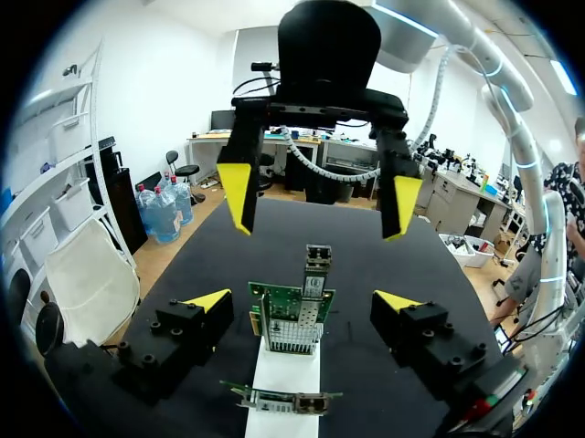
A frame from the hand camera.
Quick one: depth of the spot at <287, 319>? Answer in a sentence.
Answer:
The spot at <287, 319> sits 158 mm from the camera.
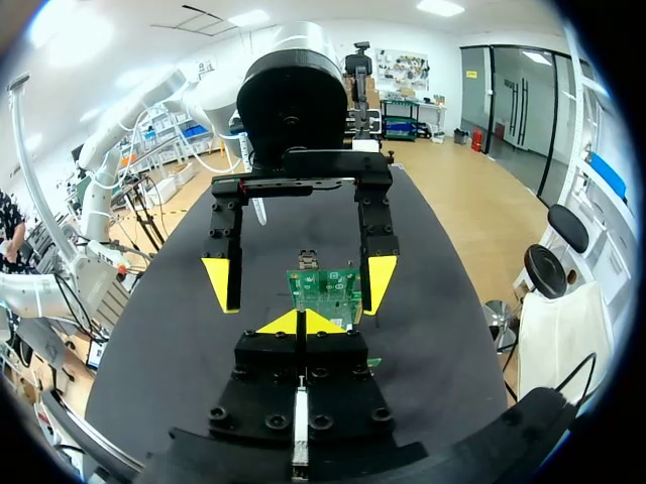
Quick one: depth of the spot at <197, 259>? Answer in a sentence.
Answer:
The spot at <197, 259> sits 412 mm from the camera.
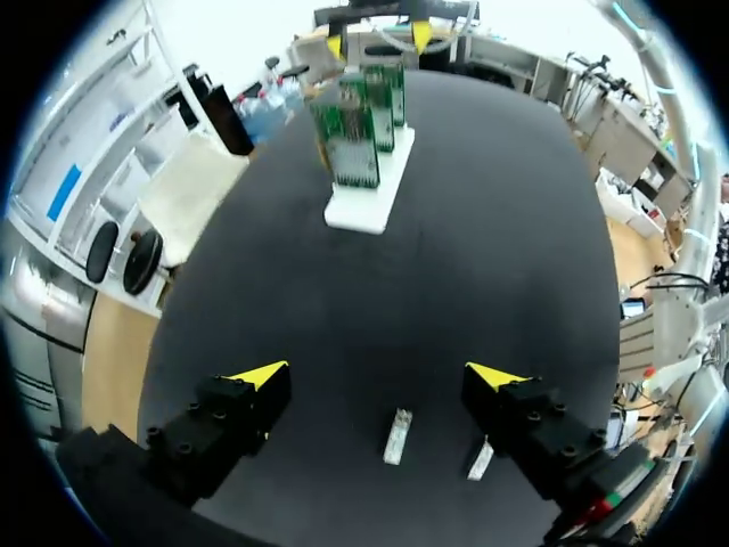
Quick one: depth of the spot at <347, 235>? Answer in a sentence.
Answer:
The spot at <347, 235> sits 293 mm from the camera.
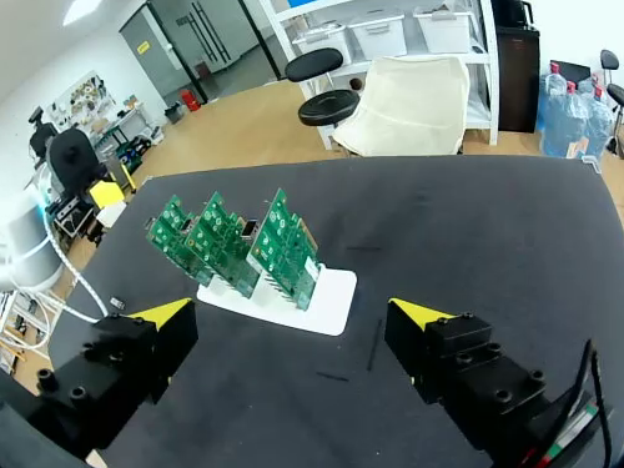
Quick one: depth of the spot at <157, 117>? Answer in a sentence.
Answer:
The spot at <157, 117> sits 3716 mm from the camera.
